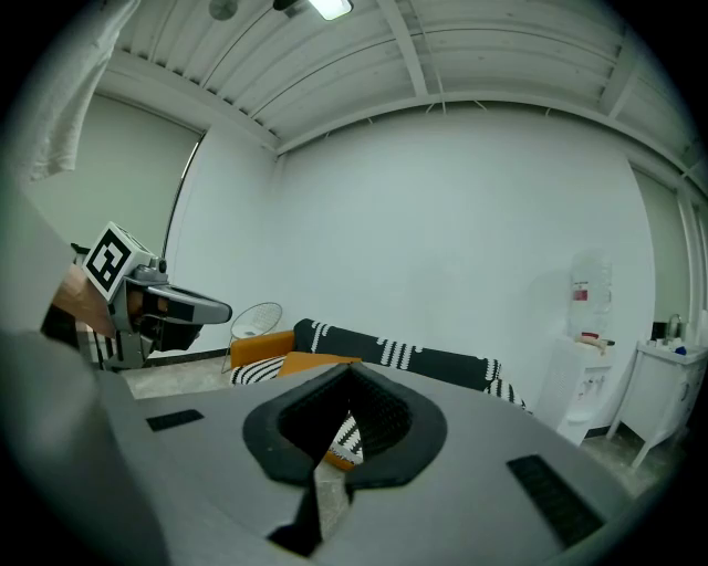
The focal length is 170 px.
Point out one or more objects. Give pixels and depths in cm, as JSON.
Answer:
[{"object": "sofa", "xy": [409, 357], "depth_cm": 98.0}]

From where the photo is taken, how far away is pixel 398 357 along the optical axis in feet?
3.308

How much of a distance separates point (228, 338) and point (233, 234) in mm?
1173

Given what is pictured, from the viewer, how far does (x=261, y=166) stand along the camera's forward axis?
185.3 cm

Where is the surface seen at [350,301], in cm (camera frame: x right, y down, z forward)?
(-1.1, 19.6, 130.7)

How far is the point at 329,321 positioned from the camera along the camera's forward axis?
4.534 feet

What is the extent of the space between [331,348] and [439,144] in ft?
6.191

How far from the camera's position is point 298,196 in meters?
1.776

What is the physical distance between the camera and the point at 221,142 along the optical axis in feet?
4.381

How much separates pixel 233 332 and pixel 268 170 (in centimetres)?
207.1

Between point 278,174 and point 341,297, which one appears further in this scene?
point 278,174

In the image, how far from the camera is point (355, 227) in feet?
4.467

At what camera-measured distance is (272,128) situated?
1.665 m

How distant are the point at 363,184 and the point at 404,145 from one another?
52.3cm

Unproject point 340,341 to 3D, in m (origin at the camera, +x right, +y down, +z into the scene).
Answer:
(-0.086, 0.494, 1.227)

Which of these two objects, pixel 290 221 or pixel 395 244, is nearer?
pixel 395 244

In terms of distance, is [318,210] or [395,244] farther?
[318,210]

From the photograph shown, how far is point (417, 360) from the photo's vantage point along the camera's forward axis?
0.951 metres
